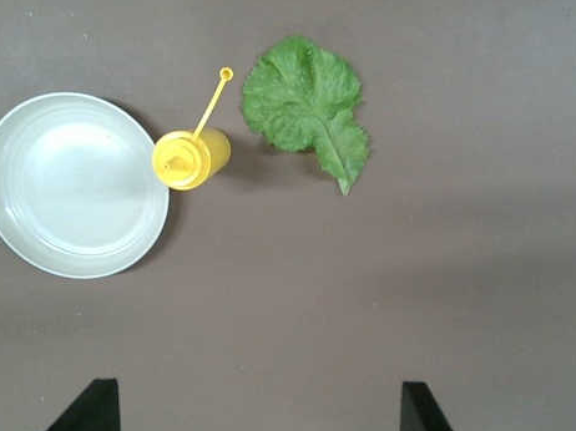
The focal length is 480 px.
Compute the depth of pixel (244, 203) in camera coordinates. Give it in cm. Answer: About 53.8 centimeters.
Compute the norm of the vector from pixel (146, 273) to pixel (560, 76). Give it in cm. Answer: About 50.3 centimeters.
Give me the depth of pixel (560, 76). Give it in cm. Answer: About 50.5 centimeters.
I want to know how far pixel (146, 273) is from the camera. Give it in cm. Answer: About 55.5 centimeters.
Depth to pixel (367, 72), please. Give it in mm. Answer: About 509 millimeters.
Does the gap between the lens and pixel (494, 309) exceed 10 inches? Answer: Yes.
